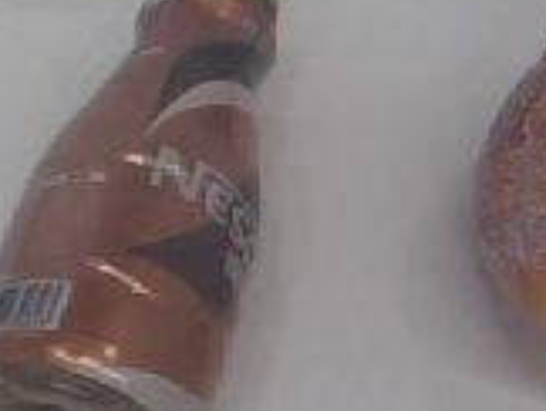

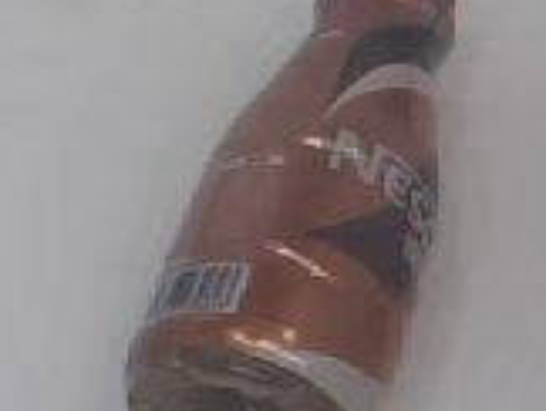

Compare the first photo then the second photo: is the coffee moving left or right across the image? Right
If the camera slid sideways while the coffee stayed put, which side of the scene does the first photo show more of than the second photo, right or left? Right
